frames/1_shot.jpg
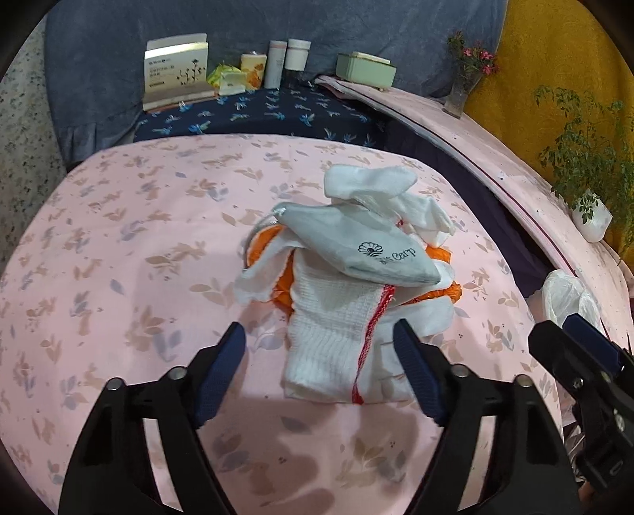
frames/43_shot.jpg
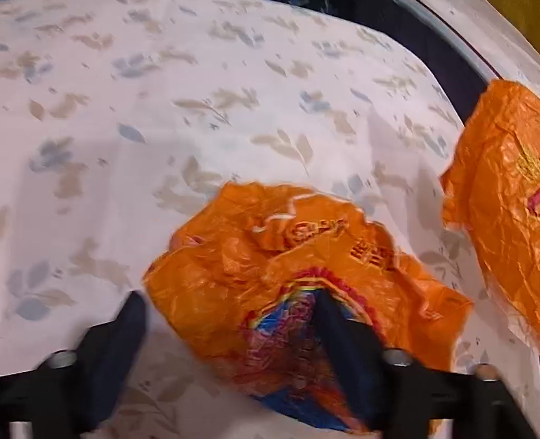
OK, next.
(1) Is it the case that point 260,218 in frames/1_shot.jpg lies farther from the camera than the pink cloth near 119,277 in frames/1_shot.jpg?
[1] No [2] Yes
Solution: [2]
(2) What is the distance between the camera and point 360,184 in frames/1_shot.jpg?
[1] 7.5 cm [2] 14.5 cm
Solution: [2]
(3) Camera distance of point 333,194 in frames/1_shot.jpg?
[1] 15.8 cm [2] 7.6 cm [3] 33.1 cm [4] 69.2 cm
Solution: [1]
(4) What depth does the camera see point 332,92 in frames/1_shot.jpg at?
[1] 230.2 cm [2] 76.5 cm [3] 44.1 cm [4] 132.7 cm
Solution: [2]
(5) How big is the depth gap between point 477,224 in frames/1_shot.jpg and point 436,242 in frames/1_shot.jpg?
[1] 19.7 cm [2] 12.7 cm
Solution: [2]
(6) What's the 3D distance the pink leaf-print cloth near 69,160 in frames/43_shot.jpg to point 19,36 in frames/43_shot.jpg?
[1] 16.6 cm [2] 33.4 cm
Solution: [1]
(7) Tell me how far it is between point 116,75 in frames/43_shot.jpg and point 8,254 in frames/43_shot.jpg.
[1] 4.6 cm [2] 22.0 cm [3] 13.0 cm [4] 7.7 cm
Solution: [3]
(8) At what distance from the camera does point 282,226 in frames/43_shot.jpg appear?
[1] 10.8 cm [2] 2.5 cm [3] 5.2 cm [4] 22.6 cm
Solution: [1]
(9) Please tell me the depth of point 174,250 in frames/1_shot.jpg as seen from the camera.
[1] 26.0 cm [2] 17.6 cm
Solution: [2]
